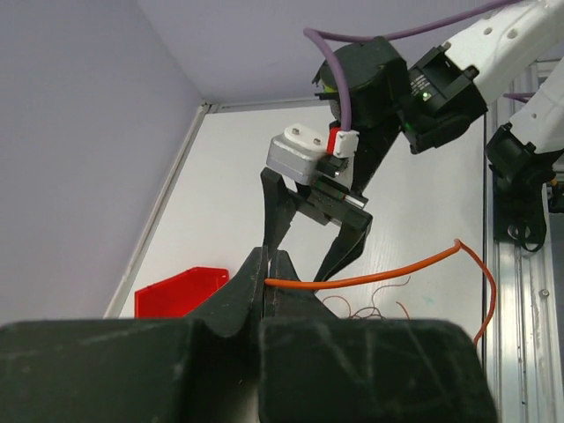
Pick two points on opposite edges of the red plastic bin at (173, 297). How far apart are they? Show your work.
Actual size: about 18.9 cm
Opposite edges: (134, 313), (228, 275)
Size in the image = sqrt((228 - 134)^2 + (313 - 275)^2) = 101 px
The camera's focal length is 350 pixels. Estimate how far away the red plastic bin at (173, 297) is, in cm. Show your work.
Distance from the camera = focal length * actual size / size in the image = 350 * 18.9 / 101 = 65.5 cm
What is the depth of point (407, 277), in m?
0.589
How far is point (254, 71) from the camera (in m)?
0.903
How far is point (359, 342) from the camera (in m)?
0.032
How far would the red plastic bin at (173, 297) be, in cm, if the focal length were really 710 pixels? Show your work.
Distance from the camera = focal length * actual size / size in the image = 710 * 18.9 / 101 = 132.9 cm
